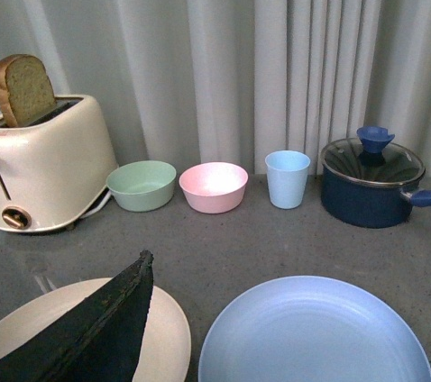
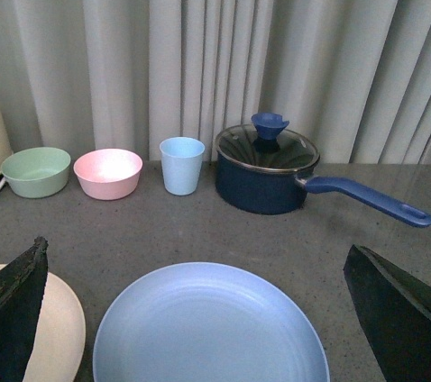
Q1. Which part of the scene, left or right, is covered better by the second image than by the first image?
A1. right

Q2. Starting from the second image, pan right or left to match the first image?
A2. left

